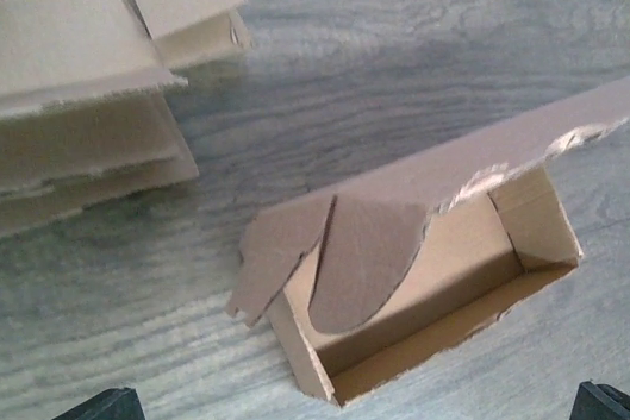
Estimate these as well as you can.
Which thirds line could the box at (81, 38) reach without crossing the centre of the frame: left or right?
left

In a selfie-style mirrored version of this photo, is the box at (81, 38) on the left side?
no

